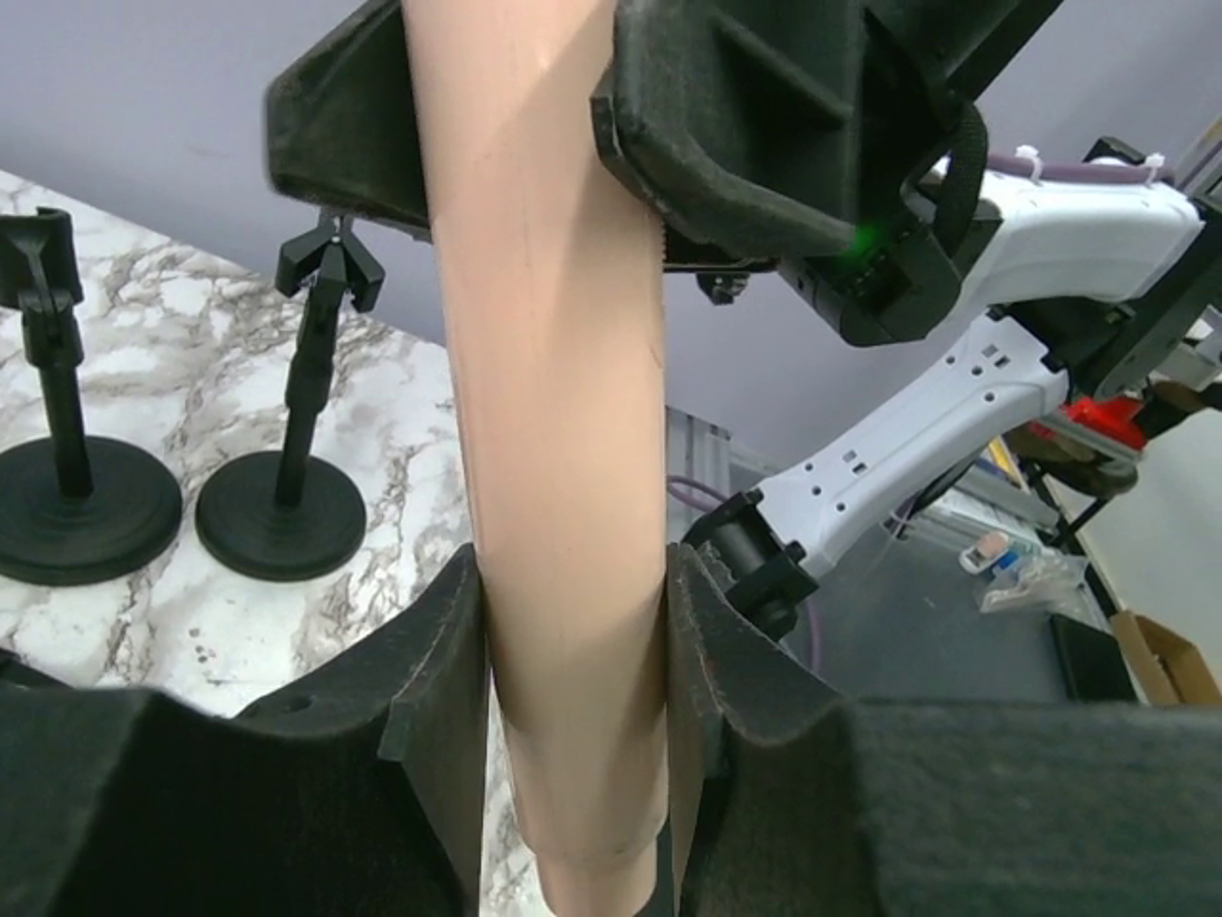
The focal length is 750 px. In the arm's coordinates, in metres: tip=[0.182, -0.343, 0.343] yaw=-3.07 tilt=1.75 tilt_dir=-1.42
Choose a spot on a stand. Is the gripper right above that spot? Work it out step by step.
Stand: pixel (90, 507)
Spot straight below the gripper: (583, 562)
Offset right in the picture ≈ -0.220 m
Offset up in the picture ≈ 0.229 m
Picture right, in the arm's axes = (cos(yaw), sin(yaw)) = (cos(-3.07), sin(-3.07)) = (-0.997, -0.072)
Picture up, in the arm's axes = (-sin(yaw), cos(yaw)) = (0.072, -0.997)
Move = offset right × picture right + offset up × picture up = -0.220 × (-0.997, -0.072) + 0.229 × (0.072, -0.997) = (0.236, -0.212) m
Goal = tip + move = (0.182, -0.343) + (0.236, -0.212) = (0.418, -0.555) m
Distance to move = √(0.236² + (-0.212)²) = 0.317 m
Lined up (within 0.02 m)? 0.317 ≥ 0.02, so no
